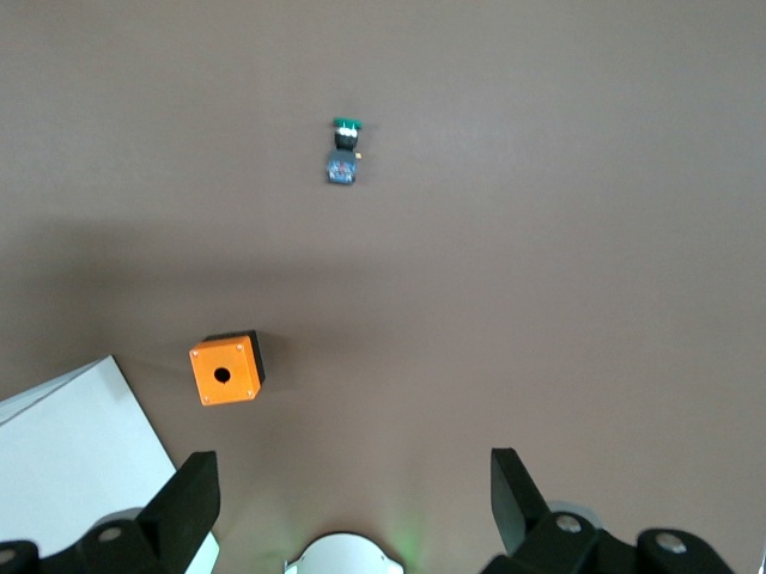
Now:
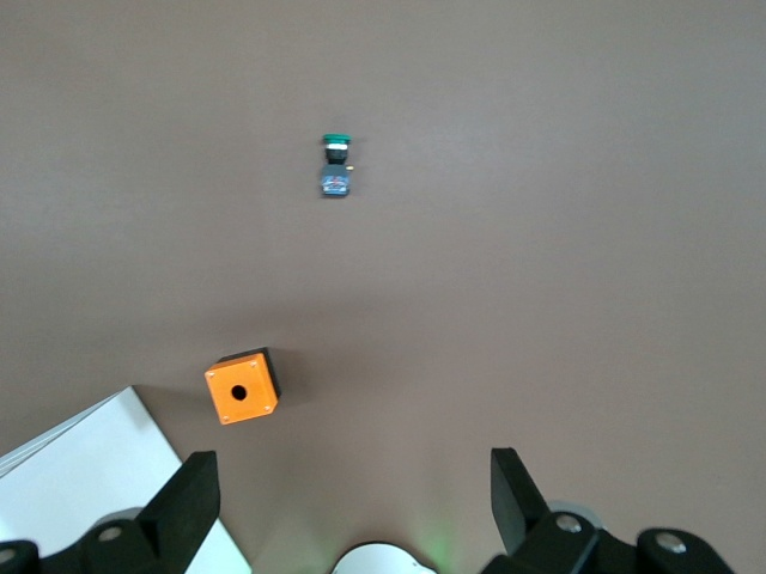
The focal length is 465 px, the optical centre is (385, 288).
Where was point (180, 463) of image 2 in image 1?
[155, 437]
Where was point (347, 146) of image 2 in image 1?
[358, 132]
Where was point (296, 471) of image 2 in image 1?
[272, 456]
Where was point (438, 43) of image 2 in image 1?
[464, 34]
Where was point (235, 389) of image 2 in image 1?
[218, 371]
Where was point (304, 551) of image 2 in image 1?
[273, 534]
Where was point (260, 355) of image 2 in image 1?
[247, 338]
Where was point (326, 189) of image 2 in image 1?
[331, 175]
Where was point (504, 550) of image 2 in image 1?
on the gripper
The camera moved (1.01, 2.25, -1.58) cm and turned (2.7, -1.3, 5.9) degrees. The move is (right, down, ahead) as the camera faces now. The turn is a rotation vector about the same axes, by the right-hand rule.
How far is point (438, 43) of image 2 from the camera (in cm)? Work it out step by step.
Match in image 1: (464, 34)
Lens distortion: small
Corrected for the turn = (464, 34) rotated by (-2.7, 1.3, -5.9) degrees = (448, 54)
Parallax in y = 54 - 43 = 11 px
Pixels from centre = 54 - 288 = -234 px
Depth = (focal length * move down - pixels from centre * move ahead) / parallax = (465 * 2.25 - (-234) * (-1.58)) / 11 = (1046.25 - 369.72) / 11 = 676.53 / 11 = 61.5 cm
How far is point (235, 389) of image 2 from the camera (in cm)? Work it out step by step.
Match in image 1: (218, 371)
Lens distortion: small
Corrected for the turn = (218, 371) rotated by (-2.7, 1.3, -5.9) degrees = (239, 409)
Parallax in y = 409 - 389 = 20 px
Pixels from centre = 409 - 288 = 121 px
Depth = (focal length * move down - pixels from centre * move ahead) / parallax = (465 * 2.25 - 121 * (-1.58)) / 20 = (1046.25 - (-191.18)) / 20 = 1237.43 / 20 = 61.9 cm
